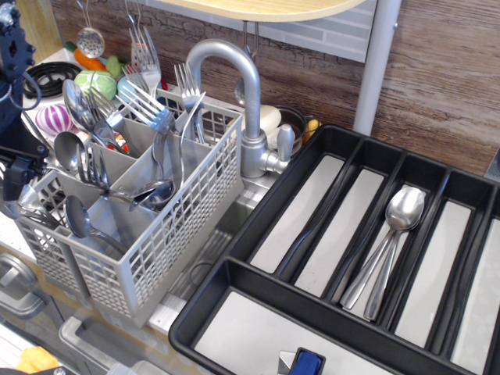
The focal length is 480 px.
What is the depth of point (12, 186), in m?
0.386
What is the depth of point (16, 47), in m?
0.309
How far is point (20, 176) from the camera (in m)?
0.374
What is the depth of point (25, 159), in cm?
37.2
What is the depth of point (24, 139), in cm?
37.0
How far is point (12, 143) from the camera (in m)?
0.364
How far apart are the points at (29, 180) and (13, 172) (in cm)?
4.4
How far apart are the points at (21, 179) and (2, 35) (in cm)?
13.0
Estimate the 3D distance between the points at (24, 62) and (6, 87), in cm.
2.3
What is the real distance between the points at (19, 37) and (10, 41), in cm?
1.1
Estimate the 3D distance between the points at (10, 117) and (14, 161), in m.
0.034
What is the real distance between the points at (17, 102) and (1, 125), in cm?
2.4
